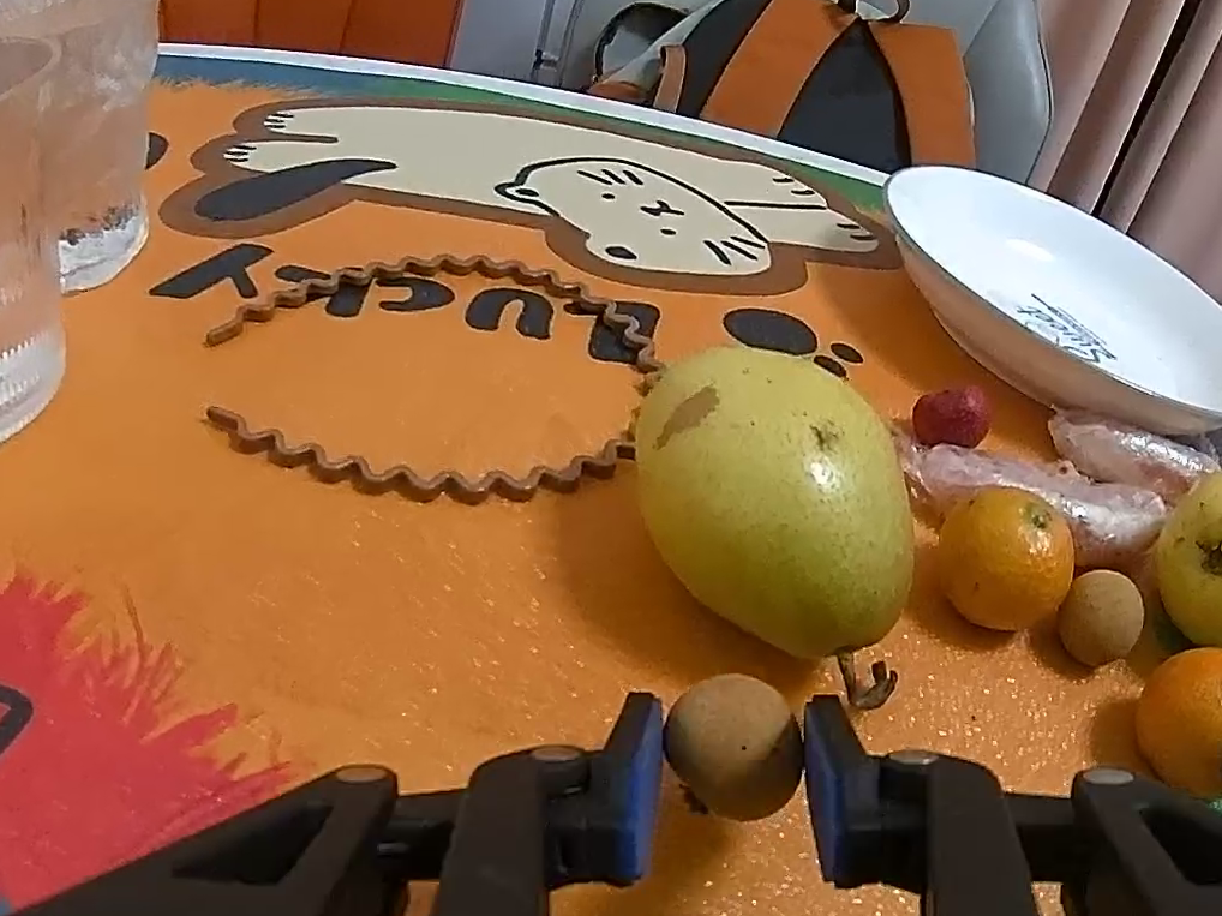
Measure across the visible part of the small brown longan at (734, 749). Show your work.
Actual size ~ 2.3 cm
Endpoints: (734, 674), (734, 820)
Apparent size = 820 - 674 = 146 px
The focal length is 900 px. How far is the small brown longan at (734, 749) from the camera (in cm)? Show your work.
Depth = focal length * actual size / apparent size = 900 * 2.3 / 146 = 14.2 cm
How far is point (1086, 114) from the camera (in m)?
1.47
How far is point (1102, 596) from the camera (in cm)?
23.8
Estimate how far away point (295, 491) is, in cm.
21.2
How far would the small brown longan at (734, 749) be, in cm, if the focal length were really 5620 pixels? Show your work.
Depth = focal length * actual size / apparent size = 5620 * 2.3 / 146 = 88.5 cm
